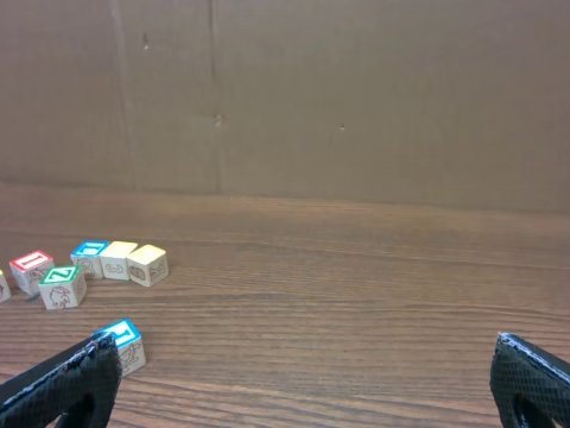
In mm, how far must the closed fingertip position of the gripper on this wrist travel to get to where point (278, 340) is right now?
264

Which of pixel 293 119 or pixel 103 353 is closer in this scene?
pixel 103 353

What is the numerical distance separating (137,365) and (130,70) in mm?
443

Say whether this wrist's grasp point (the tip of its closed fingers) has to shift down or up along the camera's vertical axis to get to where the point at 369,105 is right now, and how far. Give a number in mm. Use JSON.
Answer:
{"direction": "up", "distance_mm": 194}

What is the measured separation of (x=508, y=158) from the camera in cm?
57.0

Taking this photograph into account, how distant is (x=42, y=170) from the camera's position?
26.58 inches

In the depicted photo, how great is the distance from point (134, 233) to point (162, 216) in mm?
55

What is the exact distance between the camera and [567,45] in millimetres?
493

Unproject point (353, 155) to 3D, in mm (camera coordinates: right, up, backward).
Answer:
(107, 92, -596)

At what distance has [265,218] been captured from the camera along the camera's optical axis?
1.862 ft

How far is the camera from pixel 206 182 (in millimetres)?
646

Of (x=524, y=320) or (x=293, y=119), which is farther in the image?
(x=293, y=119)

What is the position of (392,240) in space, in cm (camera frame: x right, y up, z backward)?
(14.5, -3.6, -51.1)

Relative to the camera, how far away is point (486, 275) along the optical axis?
44.0 centimetres

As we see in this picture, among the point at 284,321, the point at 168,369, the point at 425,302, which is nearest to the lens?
the point at 168,369

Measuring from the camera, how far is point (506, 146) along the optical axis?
1.844 feet

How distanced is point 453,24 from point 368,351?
436 millimetres

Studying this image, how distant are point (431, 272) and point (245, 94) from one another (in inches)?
14.30

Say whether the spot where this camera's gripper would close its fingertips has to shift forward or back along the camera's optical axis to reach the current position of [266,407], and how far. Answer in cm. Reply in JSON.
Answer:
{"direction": "forward", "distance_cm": 19.3}

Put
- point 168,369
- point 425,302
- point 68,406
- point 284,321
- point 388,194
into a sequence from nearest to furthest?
point 68,406
point 168,369
point 284,321
point 425,302
point 388,194

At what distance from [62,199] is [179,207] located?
19.3cm

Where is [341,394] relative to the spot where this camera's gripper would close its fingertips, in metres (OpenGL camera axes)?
(0.040, -0.105, -0.201)

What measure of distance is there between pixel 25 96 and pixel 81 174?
14.1cm

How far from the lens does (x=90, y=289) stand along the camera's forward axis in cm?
41.4

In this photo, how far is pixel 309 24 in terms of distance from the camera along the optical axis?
0.53 metres

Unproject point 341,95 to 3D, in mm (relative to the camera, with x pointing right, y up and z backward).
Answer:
(83, 173, -560)

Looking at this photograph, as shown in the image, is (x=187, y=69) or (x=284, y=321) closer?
(x=284, y=321)
